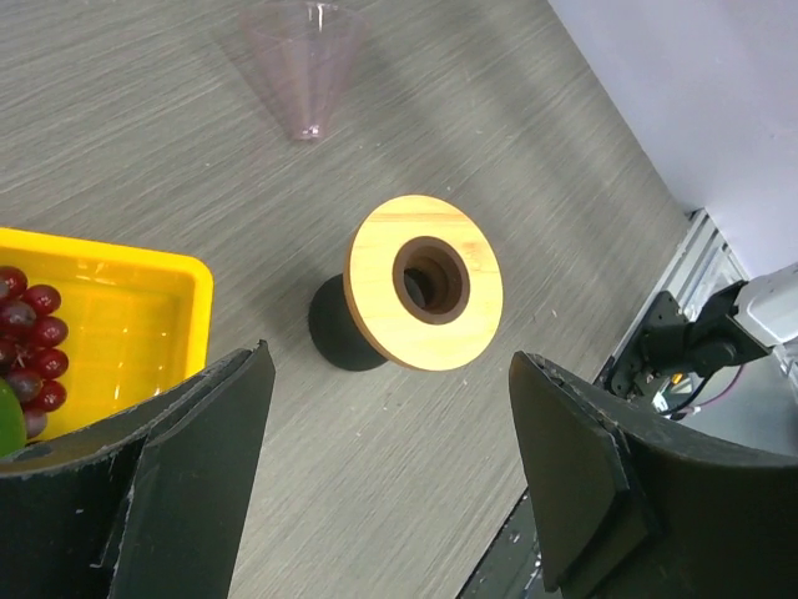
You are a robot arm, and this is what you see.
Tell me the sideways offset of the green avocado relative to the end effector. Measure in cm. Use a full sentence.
The lateral offset of the green avocado from the gripper fingertips is 20.4cm left.
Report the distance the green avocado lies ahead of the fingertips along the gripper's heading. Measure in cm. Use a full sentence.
Counting only the direction the gripper points, the green avocado is ahead of the jaw tips by 3.7cm.
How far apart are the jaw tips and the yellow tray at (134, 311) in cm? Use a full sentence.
The yellow tray sits 28.9cm from the gripper's fingertips.
